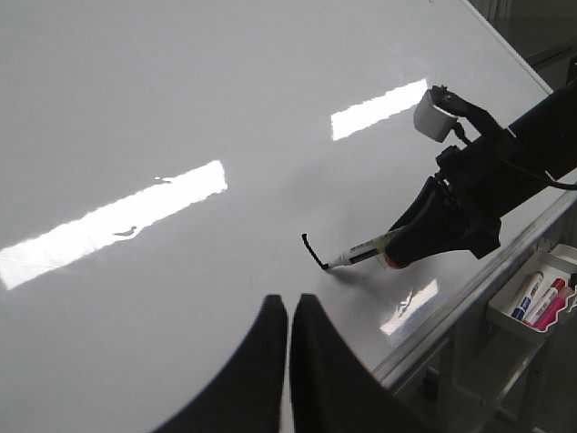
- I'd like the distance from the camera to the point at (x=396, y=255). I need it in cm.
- 39.9 cm
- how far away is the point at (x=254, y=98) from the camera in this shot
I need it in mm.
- 500 mm
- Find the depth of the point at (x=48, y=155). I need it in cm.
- 37.5 cm
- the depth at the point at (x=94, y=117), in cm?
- 40.7 cm
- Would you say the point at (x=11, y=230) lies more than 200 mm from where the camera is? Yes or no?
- yes
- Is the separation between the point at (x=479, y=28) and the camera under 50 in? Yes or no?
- yes
